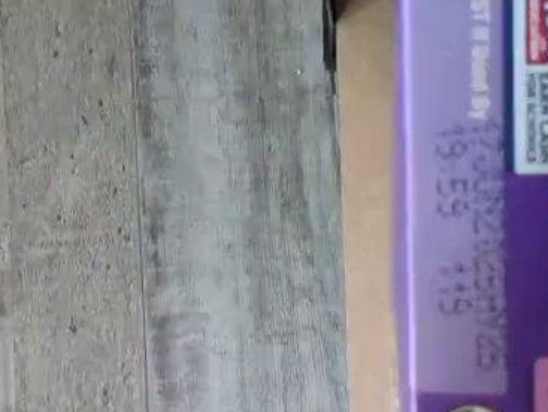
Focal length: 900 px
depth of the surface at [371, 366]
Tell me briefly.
Maybe 12.5 inches.
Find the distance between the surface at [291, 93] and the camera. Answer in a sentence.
It's about 15.3 inches away.
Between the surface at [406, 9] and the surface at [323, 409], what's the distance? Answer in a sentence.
That's roughly 11.7 inches.
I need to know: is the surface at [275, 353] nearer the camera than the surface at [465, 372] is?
no
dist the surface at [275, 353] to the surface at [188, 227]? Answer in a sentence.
I get 2.6 inches.
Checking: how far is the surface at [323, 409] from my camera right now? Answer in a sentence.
The surface at [323, 409] sits about 15.3 inches away.
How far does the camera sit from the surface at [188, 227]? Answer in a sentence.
Its depth is about 15.5 inches.
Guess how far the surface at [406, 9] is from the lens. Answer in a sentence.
It's 4.5 inches away.
